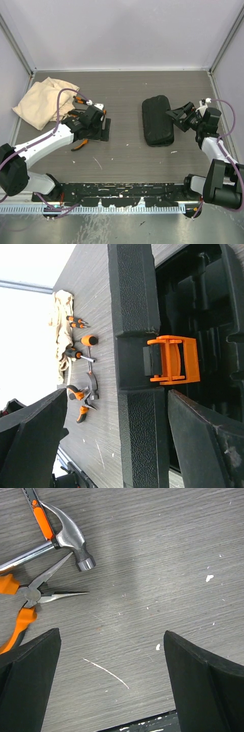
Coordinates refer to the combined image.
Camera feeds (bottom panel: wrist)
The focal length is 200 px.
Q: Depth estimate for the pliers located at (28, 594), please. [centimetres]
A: Looks like 19.5 centimetres.
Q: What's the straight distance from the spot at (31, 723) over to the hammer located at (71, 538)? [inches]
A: About 6.1 inches, straight-line.
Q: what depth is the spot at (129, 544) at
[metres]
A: The depth is 0.214 metres.
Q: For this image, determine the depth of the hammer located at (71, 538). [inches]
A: 7.4 inches from the camera.
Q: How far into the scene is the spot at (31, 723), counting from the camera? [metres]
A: 0.096 metres, roughly.
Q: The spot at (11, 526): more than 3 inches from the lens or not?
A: Yes.
